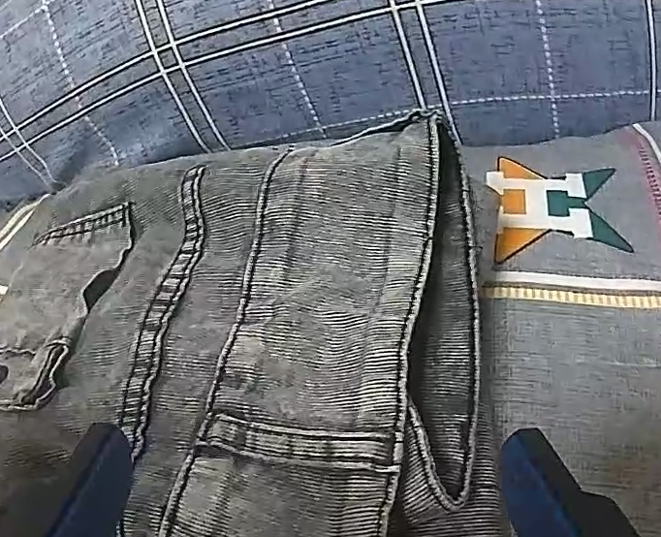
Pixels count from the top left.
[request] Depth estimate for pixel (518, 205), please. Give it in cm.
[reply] 31.3
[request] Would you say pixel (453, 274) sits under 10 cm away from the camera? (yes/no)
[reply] no
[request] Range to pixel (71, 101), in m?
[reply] 0.399
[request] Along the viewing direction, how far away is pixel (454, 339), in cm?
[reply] 21.5
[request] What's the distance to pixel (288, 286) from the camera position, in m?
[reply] 0.227
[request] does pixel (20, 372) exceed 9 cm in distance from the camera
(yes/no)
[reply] yes
